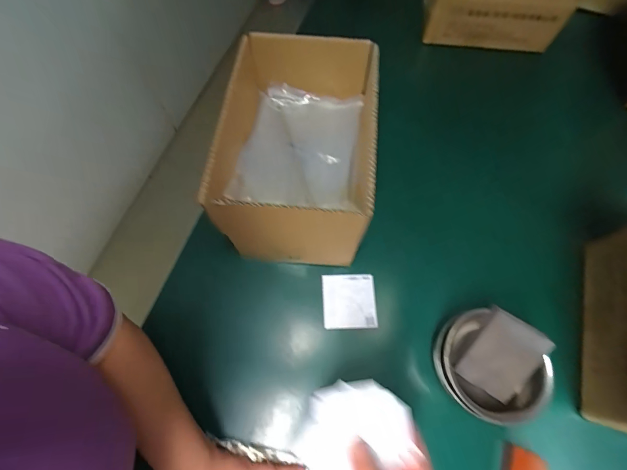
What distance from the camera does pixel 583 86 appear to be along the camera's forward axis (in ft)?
2.155

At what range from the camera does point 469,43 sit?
676 mm

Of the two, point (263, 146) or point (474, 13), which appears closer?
point (263, 146)

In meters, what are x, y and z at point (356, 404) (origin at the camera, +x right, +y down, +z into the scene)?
(0.039, 0.155, 0.284)

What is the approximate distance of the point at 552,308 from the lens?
48.2cm

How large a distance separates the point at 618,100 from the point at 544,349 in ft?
1.979

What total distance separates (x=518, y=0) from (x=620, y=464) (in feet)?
2.417

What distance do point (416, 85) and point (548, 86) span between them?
0.910ft

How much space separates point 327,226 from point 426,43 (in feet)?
1.853

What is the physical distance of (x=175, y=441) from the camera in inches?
12.55

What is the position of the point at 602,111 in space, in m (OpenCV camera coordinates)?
(0.593, -0.255, 0.638)

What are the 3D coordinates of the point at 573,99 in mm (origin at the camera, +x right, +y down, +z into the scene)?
(551, -287, 658)

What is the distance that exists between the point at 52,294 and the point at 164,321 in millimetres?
563

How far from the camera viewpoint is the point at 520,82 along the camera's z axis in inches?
27.70

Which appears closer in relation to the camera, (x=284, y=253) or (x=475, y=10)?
(x=284, y=253)

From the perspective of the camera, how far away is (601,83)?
64.6 centimetres

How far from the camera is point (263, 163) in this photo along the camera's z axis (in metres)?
0.459

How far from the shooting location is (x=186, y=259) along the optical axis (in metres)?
0.661

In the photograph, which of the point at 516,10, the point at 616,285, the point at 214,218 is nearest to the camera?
the point at 214,218

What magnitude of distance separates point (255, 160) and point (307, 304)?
466mm

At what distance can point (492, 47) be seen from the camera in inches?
26.63

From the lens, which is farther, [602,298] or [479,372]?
[602,298]

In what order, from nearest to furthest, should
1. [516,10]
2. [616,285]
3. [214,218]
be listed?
1. [214,218]
2. [616,285]
3. [516,10]
